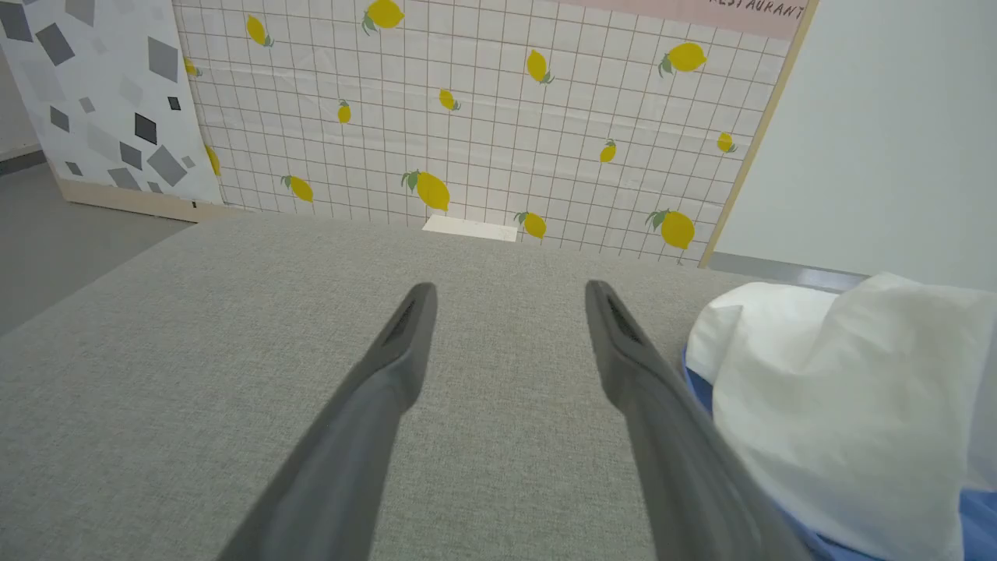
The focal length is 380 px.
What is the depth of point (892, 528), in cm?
13.7
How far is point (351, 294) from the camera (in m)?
0.30
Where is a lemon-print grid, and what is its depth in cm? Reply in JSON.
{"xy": [507, 164], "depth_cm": 85.4}
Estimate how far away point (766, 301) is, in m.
0.23
